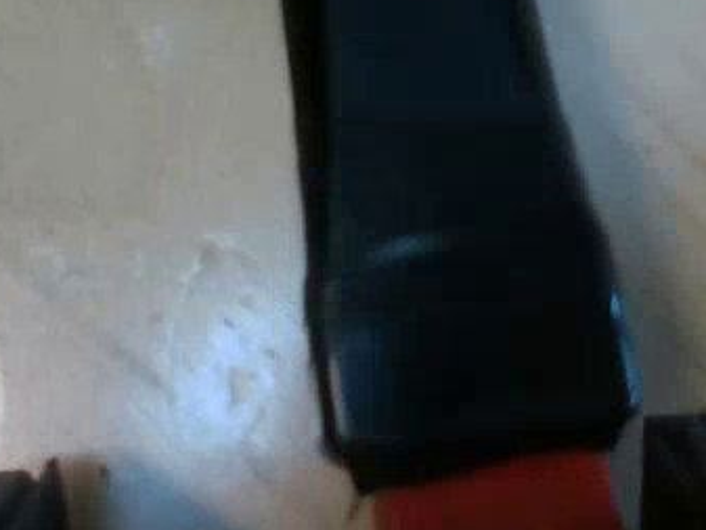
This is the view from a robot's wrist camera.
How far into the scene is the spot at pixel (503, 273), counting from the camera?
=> 102 millimetres.
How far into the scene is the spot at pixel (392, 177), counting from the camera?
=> 103 millimetres.
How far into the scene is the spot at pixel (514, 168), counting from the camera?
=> 103 millimetres.
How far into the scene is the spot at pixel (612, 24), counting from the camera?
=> 131 millimetres.
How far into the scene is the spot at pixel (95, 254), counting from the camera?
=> 129 millimetres.
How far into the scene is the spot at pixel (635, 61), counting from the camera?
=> 130 millimetres.
